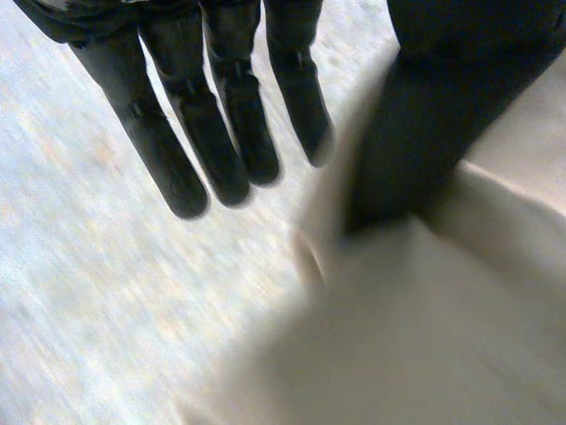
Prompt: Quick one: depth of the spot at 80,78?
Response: Estimated at 0.464 m.

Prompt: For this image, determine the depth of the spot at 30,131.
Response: Approximately 0.454 m.

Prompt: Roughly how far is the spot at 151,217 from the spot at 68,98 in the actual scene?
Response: The distance is about 0.192 m.

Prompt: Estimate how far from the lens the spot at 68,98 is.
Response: 0.461 m from the camera.

